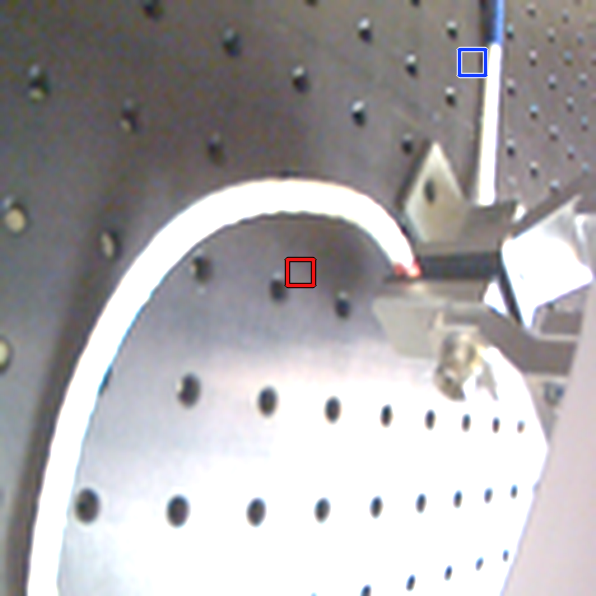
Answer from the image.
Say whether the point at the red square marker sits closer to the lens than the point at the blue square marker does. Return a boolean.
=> true
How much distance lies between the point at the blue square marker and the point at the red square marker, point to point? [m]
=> 0.120
